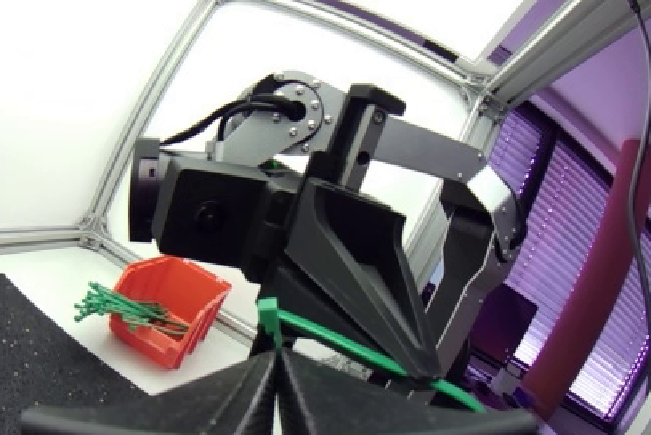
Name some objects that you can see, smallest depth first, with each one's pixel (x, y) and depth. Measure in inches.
orange plastic bin: [193, 296]; 28.4 in
black computer monitor: [505, 317]; 64.3 in

